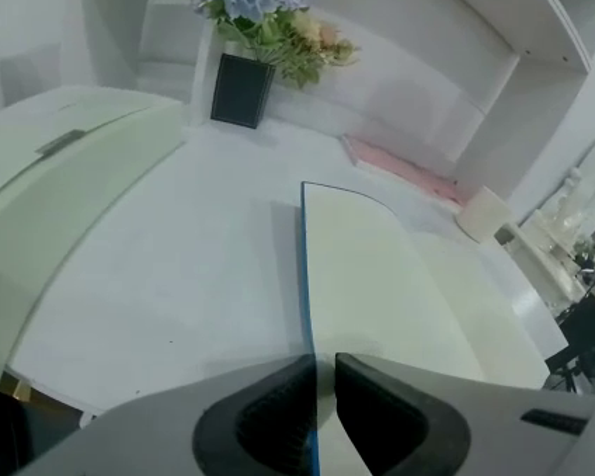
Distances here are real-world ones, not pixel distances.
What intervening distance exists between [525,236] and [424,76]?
865 millimetres

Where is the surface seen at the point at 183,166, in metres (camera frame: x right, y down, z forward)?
(-0.128, -0.079, 0.222)

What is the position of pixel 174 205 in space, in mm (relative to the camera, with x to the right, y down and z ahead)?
(-106, -28, 174)

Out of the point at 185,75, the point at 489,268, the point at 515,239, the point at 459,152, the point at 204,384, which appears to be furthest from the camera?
the point at 515,239

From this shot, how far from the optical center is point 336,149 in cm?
44.2

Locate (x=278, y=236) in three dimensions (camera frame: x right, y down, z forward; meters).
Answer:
(-0.016, -0.001, 0.181)

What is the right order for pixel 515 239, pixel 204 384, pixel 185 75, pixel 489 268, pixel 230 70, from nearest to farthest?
pixel 204 384, pixel 489 268, pixel 230 70, pixel 185 75, pixel 515 239

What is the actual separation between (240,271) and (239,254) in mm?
16

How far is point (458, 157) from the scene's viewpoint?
0.562 m

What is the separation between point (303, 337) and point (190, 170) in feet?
0.669

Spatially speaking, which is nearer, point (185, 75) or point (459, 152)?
point (185, 75)

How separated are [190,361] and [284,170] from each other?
243mm

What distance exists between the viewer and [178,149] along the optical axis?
24.9cm

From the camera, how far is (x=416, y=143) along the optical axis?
54.7cm

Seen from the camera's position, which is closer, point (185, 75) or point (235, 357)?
point (235, 357)

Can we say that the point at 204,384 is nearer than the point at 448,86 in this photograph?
Yes

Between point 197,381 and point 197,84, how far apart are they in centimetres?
37.5

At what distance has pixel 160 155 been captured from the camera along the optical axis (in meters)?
0.214

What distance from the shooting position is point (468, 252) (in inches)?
10.75

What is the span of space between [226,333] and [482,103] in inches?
32.36

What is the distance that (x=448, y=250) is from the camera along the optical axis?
9.60 inches

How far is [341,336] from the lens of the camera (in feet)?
0.406

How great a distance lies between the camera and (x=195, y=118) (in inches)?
12.53
